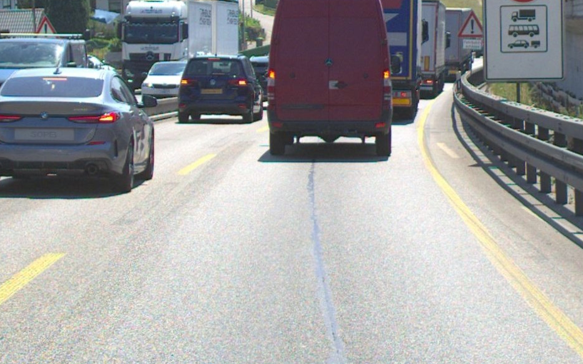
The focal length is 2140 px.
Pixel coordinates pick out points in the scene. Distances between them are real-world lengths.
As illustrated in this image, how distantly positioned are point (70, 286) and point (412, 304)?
2362 millimetres

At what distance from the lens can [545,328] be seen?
12.4 meters

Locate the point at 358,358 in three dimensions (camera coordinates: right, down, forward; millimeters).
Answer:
(349, 903, 11114)

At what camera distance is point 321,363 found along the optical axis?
10.9 meters

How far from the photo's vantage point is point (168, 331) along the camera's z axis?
1214cm

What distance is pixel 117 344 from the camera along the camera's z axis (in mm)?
11568

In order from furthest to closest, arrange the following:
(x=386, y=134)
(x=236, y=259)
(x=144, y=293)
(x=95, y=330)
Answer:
(x=386, y=134) > (x=236, y=259) > (x=144, y=293) > (x=95, y=330)

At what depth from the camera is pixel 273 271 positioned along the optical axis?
15459 millimetres

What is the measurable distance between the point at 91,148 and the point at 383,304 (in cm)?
1024

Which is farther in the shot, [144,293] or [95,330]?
[144,293]

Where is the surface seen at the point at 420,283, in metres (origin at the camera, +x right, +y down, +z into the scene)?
(0.89, 0.69, 14.79)

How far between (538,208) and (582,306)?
28.5 ft

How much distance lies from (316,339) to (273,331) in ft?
1.35

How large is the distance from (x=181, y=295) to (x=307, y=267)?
6.74 ft

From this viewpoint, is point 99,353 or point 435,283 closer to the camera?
point 99,353

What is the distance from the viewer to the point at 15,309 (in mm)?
13081

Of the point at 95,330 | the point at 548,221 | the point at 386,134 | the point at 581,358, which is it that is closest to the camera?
the point at 581,358

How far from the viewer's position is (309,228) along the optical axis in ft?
63.0

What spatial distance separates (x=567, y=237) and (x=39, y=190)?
7777 mm

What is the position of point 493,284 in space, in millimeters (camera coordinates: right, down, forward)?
(1382, 695, 14716)

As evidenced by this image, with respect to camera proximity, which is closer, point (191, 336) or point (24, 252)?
point (191, 336)

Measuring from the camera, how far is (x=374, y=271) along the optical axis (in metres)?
15.6

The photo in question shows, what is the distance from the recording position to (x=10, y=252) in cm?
1678
